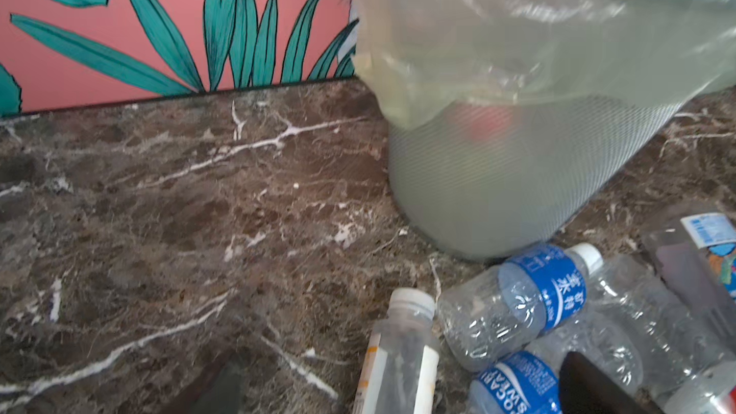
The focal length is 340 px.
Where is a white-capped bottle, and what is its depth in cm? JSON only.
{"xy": [527, 294], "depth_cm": 28.3}
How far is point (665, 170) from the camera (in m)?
0.459
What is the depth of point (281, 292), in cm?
33.3
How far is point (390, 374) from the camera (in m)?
0.250
